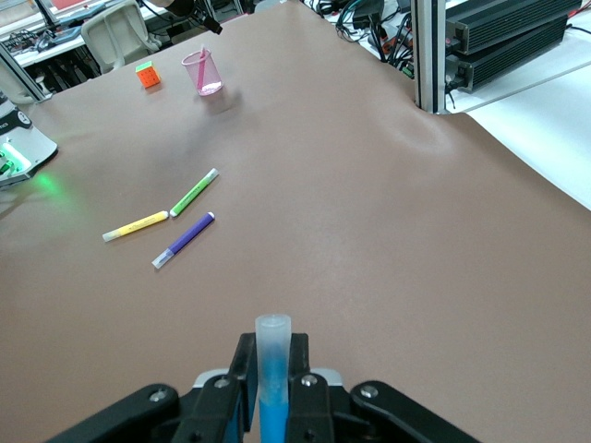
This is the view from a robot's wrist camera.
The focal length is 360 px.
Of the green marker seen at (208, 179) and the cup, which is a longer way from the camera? The cup.
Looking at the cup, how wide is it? Roughly 8 cm.
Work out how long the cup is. Roughly 13 cm.
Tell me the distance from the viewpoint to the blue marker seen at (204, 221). Roughly 63 cm.
